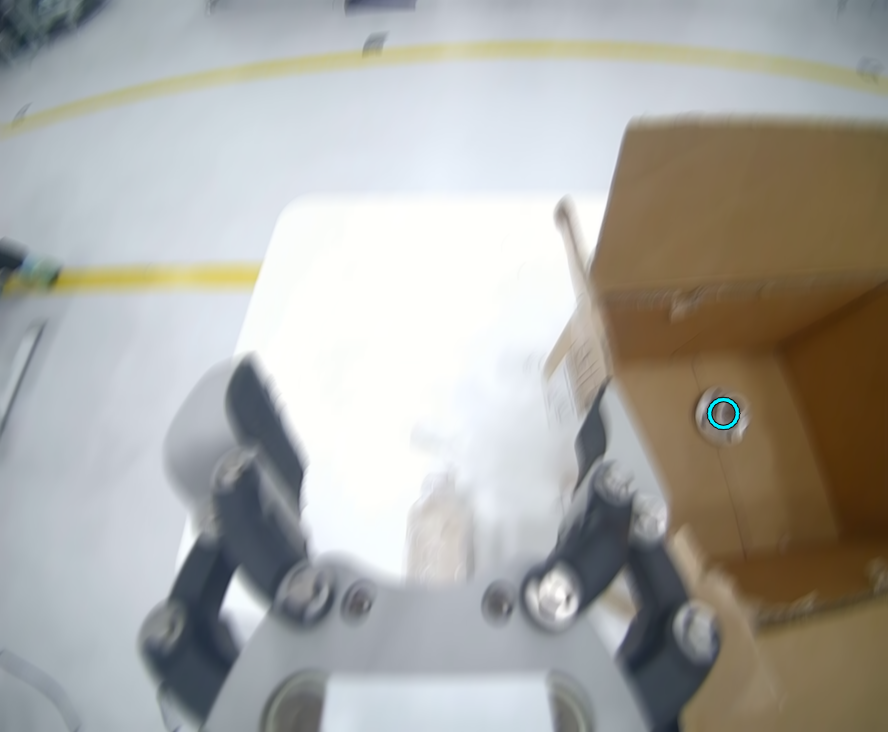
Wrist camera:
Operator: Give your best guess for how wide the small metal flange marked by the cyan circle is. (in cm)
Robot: 5.9 cm
